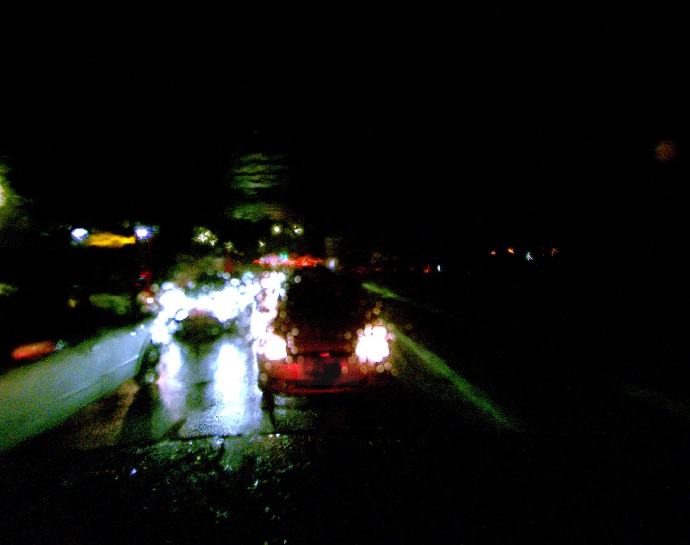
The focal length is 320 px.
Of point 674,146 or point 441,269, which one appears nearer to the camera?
point 674,146

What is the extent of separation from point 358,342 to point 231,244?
7564 cm

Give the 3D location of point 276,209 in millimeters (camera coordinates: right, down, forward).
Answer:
(-4008, -3686, 18086)

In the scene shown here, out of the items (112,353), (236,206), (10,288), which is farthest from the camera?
(236,206)

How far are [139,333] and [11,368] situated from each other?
1.65 m

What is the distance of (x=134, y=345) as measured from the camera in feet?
12.6

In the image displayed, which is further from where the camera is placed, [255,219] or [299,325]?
[255,219]

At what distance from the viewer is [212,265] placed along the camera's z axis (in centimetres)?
807

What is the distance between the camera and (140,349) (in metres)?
3.95

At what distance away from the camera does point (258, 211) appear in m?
18.5

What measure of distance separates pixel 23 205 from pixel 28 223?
717 mm

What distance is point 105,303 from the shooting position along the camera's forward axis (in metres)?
3.71

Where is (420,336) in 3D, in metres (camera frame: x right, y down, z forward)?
(1.59, 1.36, 6.85)

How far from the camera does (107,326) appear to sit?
3912mm

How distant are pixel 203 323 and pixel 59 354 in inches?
217

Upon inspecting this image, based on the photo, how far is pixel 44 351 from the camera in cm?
263

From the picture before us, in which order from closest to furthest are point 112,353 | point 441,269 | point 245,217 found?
point 112,353 → point 245,217 → point 441,269

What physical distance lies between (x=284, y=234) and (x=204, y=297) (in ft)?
238

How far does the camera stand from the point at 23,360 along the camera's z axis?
260cm

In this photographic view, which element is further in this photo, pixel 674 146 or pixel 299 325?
pixel 299 325

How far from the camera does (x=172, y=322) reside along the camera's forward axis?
769cm

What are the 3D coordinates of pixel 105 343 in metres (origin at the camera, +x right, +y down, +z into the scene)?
(-2.66, 0.78, 3.33)

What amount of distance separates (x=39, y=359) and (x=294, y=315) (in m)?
3.26
